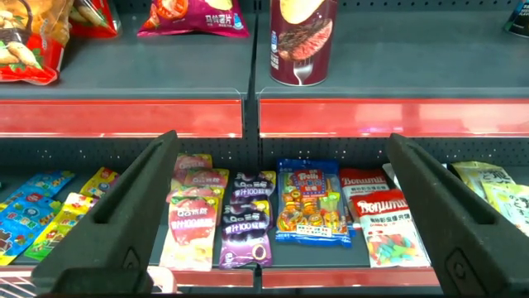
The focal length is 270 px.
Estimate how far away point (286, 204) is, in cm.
62.5
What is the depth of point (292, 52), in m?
0.26
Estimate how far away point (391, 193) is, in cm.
64.2
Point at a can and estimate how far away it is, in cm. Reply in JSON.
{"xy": [302, 17], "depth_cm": 23.8}
